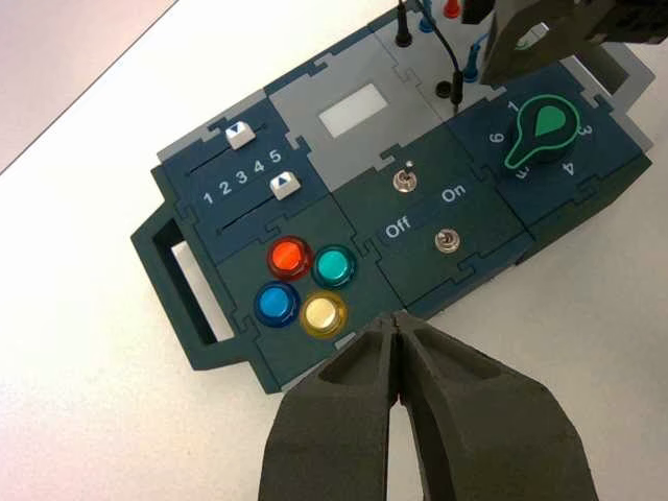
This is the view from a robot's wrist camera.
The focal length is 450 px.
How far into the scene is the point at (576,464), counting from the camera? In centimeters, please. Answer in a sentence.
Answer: Along the camera's viewing axis, the point at (576,464) is 6.7 cm out.
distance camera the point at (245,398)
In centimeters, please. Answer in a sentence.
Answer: The point at (245,398) lies at roughly 38.5 cm from the camera.
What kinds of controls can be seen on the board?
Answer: Sliders, round buttons, toggle switches, a dial and plugs with wires.
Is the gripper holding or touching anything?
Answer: No, the gripper at the bottom does not appear to be holding anything.
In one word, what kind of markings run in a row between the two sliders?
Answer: Numbers
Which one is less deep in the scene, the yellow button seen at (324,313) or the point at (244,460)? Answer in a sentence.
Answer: Of the point at (244,460) and the yellow button seen at (324,313), the one nearer the lens is the yellow button seen at (324,313).
